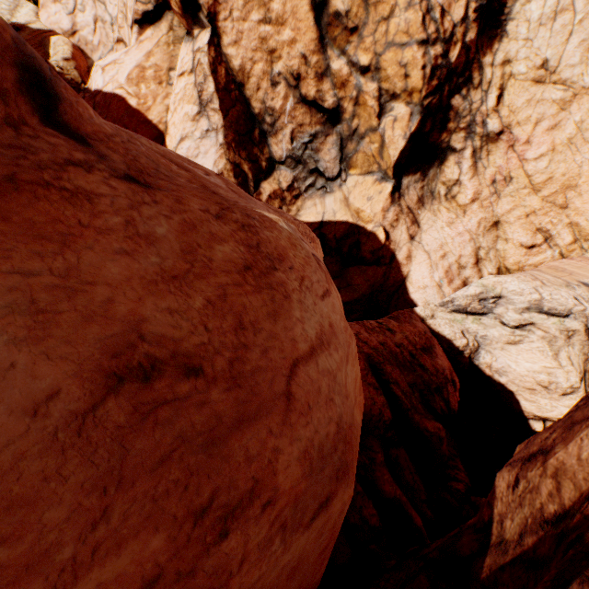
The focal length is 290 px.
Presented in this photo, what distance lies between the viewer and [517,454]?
5344 mm

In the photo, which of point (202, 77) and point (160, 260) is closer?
point (160, 260)

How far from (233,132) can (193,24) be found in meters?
5.75

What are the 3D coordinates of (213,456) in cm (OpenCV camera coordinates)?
(-47, 93, 169)

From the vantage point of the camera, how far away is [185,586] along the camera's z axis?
159 centimetres

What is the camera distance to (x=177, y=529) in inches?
61.2

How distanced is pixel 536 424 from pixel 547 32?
18.0m

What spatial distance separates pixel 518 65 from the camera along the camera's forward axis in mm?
13875

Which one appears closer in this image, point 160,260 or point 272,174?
point 160,260

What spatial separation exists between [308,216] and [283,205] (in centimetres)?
165

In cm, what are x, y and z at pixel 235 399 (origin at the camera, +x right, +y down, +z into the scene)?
(-40, 71, 198)

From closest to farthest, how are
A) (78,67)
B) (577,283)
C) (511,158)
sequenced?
(577,283), (511,158), (78,67)

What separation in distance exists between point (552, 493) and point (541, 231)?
15773mm

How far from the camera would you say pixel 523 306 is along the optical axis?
41.6ft

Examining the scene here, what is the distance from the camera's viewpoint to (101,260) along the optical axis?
1818 millimetres

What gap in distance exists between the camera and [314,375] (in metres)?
2.68

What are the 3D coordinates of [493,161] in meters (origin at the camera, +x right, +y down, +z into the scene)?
(10.20, -6.81, 15.07)

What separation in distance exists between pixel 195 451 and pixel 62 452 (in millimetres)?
609

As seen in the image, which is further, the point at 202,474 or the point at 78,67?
the point at 78,67

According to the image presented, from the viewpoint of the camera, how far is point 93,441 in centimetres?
138

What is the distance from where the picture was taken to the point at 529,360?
41.1ft

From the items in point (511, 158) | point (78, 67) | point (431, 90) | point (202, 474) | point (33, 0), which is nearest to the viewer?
point (202, 474)

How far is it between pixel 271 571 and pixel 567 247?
65.0 ft
